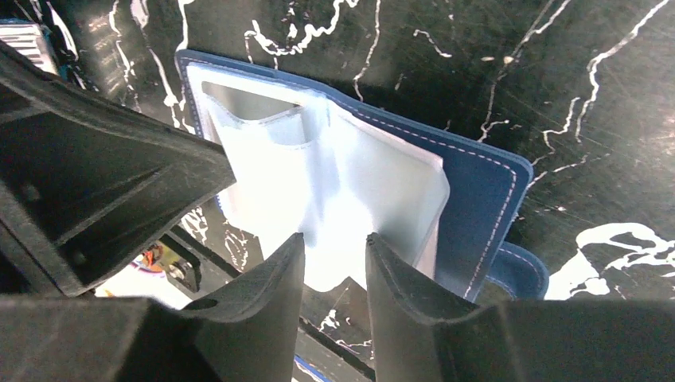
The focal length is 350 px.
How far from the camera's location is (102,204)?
4.64 inches

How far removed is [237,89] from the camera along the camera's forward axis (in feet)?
0.48

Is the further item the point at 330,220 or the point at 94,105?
the point at 330,220

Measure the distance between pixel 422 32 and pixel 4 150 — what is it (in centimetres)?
12.4

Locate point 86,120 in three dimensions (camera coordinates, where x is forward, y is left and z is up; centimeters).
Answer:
(10.1, 7.5, 2.2)

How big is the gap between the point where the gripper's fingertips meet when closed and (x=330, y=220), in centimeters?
0.9

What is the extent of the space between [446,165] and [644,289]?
8.0cm

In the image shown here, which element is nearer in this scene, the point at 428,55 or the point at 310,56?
the point at 428,55

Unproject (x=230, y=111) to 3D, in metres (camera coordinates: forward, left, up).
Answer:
(0.152, 0.047, 0.037)

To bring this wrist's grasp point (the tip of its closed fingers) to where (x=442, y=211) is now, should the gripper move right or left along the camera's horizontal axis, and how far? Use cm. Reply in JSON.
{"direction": "right", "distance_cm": 3.8}

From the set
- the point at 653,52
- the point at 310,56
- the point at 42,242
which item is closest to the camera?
the point at 653,52

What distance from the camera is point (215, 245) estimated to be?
281mm

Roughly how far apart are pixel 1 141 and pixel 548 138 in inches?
6.13

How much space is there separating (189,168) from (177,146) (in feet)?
0.04

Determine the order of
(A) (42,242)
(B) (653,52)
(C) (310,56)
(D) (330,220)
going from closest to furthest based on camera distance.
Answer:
1. (B) (653,52)
2. (A) (42,242)
3. (C) (310,56)
4. (D) (330,220)

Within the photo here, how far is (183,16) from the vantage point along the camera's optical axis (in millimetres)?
150

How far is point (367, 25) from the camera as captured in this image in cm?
11.1

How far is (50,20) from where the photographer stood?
0.21 meters

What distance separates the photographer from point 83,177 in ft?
0.37

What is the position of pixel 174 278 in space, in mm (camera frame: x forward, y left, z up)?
(391, 186, -96)

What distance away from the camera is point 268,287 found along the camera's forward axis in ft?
0.28

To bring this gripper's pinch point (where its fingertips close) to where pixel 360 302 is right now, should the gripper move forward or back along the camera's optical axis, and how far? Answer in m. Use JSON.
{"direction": "forward", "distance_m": 0.066}

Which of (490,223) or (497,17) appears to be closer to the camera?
(497,17)

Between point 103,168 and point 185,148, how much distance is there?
0.03 metres

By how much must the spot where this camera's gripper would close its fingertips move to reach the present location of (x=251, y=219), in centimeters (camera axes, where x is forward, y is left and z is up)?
(3.7, 4.5, 0.6)

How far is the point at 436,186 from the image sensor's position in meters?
0.11
